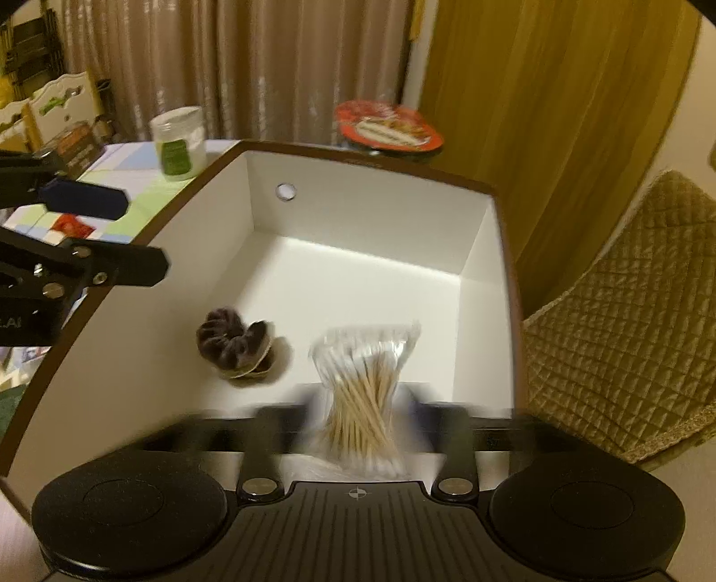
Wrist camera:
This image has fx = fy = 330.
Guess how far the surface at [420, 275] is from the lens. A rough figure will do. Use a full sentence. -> The estimated depth of the surface at [420, 275] from the camera is 0.34m.
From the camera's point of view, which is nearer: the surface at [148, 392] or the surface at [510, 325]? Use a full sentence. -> Weighing the surface at [148, 392] against the surface at [510, 325] for camera distance, the nearer is the surface at [510, 325].
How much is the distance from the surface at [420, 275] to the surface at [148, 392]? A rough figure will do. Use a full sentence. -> The estimated distance from the surface at [148, 392] to the surface at [420, 275] is 0.28m.
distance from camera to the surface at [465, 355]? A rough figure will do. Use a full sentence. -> The surface at [465, 355] has a depth from the camera of 0.25m.
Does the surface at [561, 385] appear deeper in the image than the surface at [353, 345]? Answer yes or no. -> Yes.
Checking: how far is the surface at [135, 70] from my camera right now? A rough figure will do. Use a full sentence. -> The estimated depth of the surface at [135, 70] from the camera is 1.01m.
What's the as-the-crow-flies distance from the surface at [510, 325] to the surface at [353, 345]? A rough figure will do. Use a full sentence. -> The surface at [510, 325] and the surface at [353, 345] sit about 0.10m from each other.
